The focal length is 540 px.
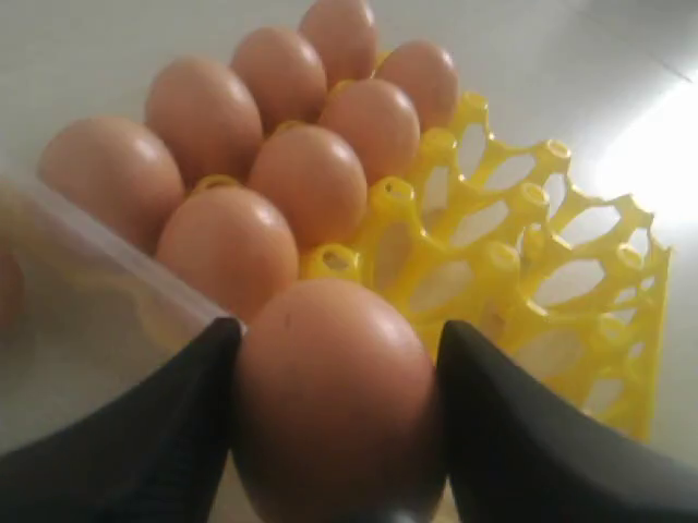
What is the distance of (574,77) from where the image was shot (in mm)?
480

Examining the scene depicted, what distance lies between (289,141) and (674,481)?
0.153 metres

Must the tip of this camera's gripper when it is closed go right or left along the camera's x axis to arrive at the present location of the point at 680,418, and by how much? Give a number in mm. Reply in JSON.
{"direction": "right", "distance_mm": 157}

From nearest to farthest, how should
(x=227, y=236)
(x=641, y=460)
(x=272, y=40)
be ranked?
(x=641, y=460)
(x=227, y=236)
(x=272, y=40)

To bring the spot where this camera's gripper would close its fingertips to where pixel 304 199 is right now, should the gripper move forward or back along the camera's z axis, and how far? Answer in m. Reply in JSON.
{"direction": "forward", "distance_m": 0.061}

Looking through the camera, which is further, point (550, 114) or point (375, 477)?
point (550, 114)

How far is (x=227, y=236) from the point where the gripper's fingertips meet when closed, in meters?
0.058

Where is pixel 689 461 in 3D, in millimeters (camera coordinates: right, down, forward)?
(155, 101, 244)

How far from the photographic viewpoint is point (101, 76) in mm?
273

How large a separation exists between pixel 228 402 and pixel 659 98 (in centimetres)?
53.5

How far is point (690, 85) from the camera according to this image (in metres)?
0.549

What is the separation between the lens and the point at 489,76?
0.434 meters

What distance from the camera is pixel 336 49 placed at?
0.261 metres

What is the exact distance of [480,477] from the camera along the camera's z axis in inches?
3.72

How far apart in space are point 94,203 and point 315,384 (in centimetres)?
10.7

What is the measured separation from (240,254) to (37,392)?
0.281ft

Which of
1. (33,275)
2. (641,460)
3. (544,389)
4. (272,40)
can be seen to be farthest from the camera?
(272,40)

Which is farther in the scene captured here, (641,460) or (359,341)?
(359,341)

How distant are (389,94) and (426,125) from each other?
0.040 metres

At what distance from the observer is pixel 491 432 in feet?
0.291

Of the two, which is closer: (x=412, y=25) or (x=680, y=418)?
(x=680, y=418)

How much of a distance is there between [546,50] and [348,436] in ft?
1.625

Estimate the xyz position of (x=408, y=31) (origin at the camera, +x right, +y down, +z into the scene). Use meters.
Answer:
(0.050, -0.168, 0.440)

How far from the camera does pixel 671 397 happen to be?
0.873 feet

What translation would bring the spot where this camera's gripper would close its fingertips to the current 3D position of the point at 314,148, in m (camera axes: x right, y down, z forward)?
(-0.013, -0.063, 0.066)

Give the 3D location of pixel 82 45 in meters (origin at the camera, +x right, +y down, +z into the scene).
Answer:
(-0.138, -0.100, 0.283)

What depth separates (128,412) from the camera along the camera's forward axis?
77 millimetres
